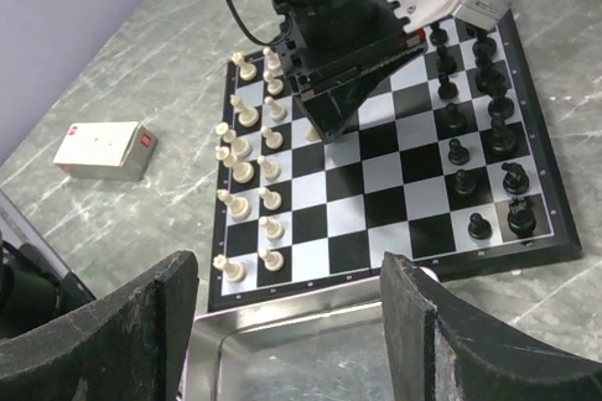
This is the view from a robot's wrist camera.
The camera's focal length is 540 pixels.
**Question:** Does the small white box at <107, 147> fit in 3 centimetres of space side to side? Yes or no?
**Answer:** No

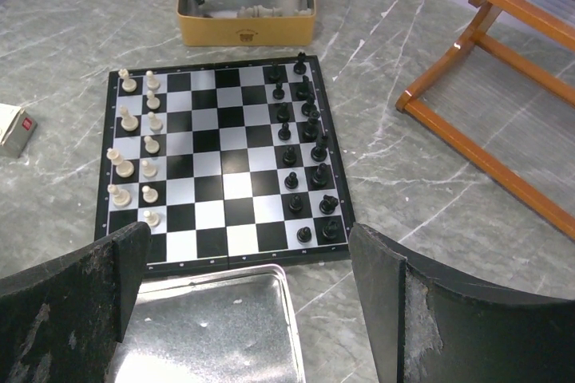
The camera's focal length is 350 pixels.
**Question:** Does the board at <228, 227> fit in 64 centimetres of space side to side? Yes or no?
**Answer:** Yes

